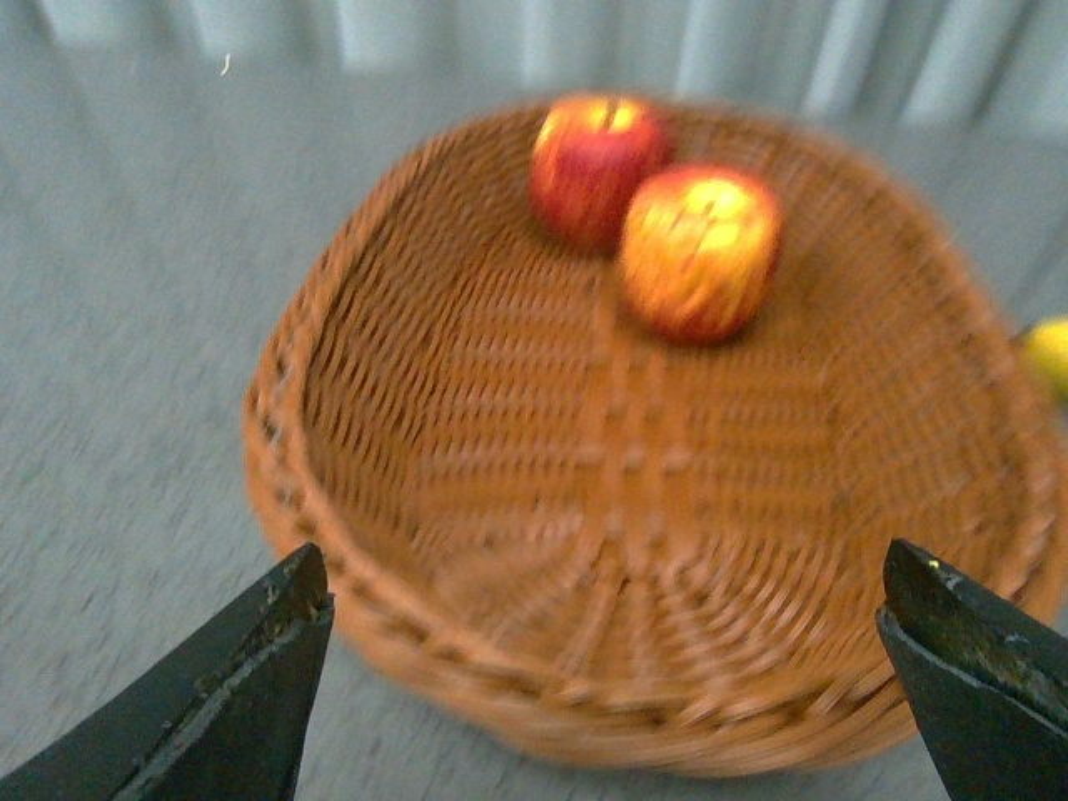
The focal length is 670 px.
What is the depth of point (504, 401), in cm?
28.6
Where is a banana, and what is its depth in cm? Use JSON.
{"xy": [1043, 342], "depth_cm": 29.4}
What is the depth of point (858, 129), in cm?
56.4
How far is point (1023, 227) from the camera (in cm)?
43.0
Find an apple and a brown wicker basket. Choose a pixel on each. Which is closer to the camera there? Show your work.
Apple: pixel (598, 146), depth ≈ 30.8 cm
Brown wicker basket: pixel (606, 538), depth ≈ 23.6 cm
Depths: 23.6 < 30.8
Closer to the camera: brown wicker basket
